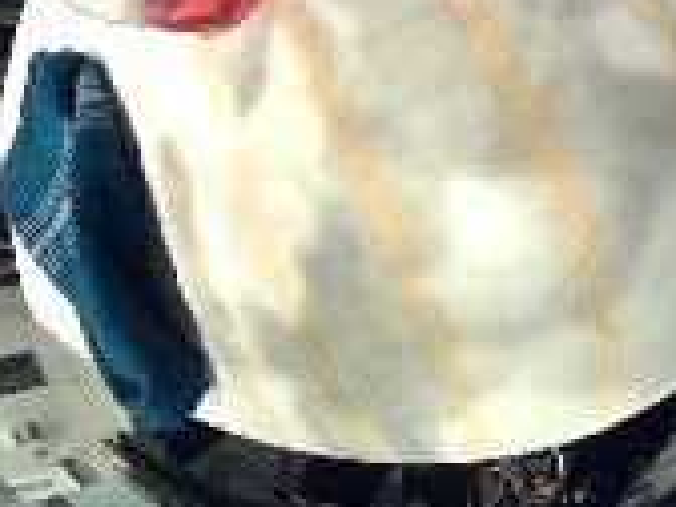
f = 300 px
**In terms of depth, which comes first from the camera: pixel 468,352 or pixel 581,58? Format: JSON**
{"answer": "pixel 581,58"}

**depth of pixel 436,267
Use millimetres. A rough figure will do. Format: JSON**
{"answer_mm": 127}

**does pixel 529,255 exceed 200 mm in distance from the camera
Format: JSON**
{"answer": false}

**What's the z-distance of pixel 331,66 from the camera? Use millimetres. A rough figure will do. Format: JSON**
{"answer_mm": 113}

**Where along the depth axis is pixel 456,171, counting from the camera? Use millimetres. A rough figure will do. Format: JSON**
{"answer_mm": 109}

**Find the distance between pixel 517,348 and the camera. Use millimetres. A rough figure will do. Format: JSON**
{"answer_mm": 127}

